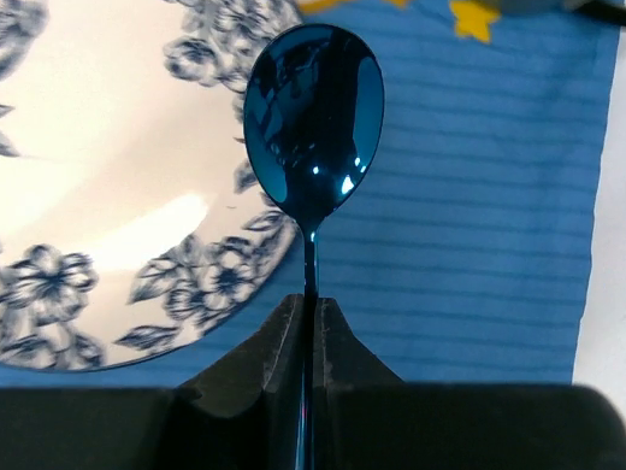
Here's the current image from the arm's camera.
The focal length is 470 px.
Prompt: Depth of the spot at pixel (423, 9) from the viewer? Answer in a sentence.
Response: The spot at pixel (423, 9) sits about 23.4 cm away.

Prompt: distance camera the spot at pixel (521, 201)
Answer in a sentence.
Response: It's 23.6 cm away.

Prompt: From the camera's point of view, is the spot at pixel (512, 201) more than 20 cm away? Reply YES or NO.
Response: YES

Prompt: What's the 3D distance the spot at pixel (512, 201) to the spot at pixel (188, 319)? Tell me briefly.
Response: Roughly 16.8 cm.

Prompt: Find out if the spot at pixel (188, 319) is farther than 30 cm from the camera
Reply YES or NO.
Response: NO

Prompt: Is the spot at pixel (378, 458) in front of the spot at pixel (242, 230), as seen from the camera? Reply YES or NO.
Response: YES

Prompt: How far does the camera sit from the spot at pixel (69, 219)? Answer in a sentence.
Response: Its depth is about 21.6 cm.

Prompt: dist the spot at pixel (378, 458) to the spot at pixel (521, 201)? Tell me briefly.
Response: Around 23.2 cm.

